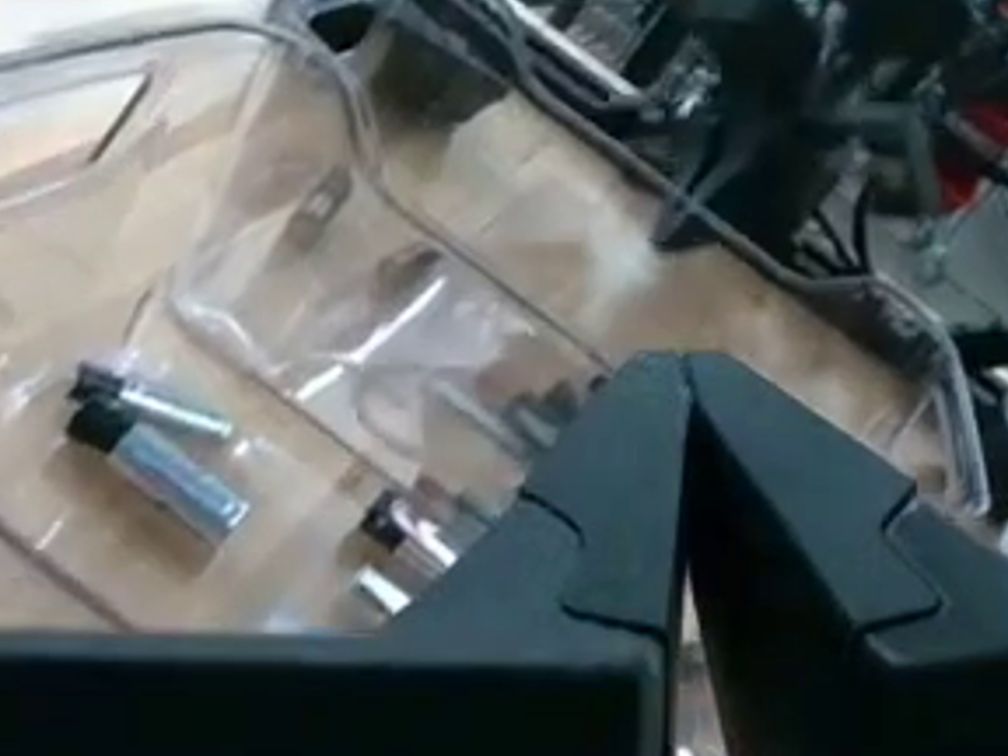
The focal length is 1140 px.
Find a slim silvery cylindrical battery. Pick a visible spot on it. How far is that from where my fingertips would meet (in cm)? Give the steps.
Where the fingertips would meet: pixel (694, 409), depth ~ 11.0 cm
Slim silvery cylindrical battery: pixel (110, 432), depth ~ 29.9 cm
Forward = object depth - fingertip depth = 29.9 - 11.0 = 18.9 cm
Right of the fingertips ~ -13.7 cm
Down from the fingertips ~ 4.0 cm
Total distance = sqrt(forward**2 + right**2 + down**2) = sqrt(18.9**2 + (-13.7)**2 + 4.0**2) = 23.7 cm
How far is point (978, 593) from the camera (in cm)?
6.1
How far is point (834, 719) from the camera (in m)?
0.06
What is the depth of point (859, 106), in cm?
55.8
